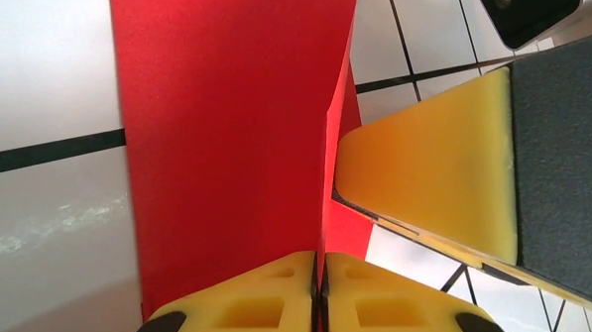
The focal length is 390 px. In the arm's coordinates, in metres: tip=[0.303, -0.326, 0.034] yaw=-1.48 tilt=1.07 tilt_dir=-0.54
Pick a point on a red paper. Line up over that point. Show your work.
Red paper: pixel (232, 41)
Spot straight below the gripper: (321, 269)
Gap right in the image ≈ -0.014 m
Gap up in the image ≈ 0.066 m
Image right, in the arm's axes = (cos(yaw), sin(yaw)) = (cos(-1.48), sin(-1.48)) = (0.091, -0.996)
Image up, in the arm's axes = (-sin(yaw), cos(yaw)) = (0.996, 0.091)
Move = gap right × image right + gap up × image up = -0.014 × (0.091, -0.996) + 0.066 × (0.996, 0.091) = (0.064, 0.020) m
Goal = tip + move = (0.303, -0.326) + (0.064, 0.020) = (0.367, -0.306) m
Distance to move = √(0.064² + 0.020²) = 0.067 m
Lined up before moving (within 0.02 m)? 0.067 ≥ 0.02, so no
